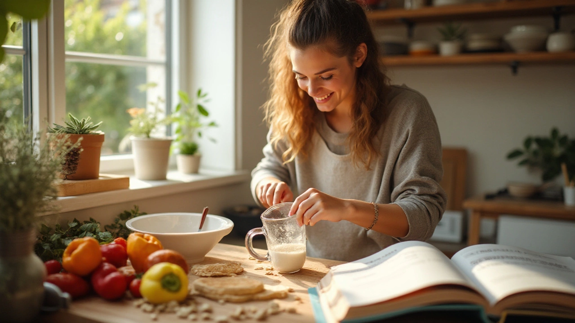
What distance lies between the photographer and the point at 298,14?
4.57 ft

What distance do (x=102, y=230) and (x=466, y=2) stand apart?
7.53 feet

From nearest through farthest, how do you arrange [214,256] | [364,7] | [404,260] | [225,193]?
[404,260] → [214,256] → [364,7] → [225,193]

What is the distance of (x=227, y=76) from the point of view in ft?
7.13

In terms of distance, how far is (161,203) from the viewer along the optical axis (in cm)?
172

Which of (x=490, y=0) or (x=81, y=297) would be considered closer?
(x=81, y=297)

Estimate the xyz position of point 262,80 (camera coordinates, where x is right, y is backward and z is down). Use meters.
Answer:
(-0.13, -2.33, -0.42)

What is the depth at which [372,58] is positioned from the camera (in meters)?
1.48

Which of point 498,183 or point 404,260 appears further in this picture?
point 498,183

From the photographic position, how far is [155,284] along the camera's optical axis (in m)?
0.88

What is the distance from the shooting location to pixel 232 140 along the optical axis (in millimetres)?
2193

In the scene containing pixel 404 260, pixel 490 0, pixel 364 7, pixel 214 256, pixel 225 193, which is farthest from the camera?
pixel 490 0

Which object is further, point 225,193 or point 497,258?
point 225,193

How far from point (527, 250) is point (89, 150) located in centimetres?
120

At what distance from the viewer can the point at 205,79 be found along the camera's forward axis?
7.35 feet

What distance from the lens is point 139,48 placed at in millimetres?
2463

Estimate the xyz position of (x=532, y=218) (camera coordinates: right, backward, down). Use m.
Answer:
(1.25, -2.33, 0.29)

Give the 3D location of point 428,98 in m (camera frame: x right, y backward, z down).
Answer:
(0.90, -2.94, -0.41)

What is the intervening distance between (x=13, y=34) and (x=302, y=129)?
0.99 m

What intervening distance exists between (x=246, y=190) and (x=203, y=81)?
577mm

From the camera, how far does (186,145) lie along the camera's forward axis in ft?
6.70

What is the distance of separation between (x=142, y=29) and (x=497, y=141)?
216 centimetres

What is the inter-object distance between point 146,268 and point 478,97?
243 centimetres
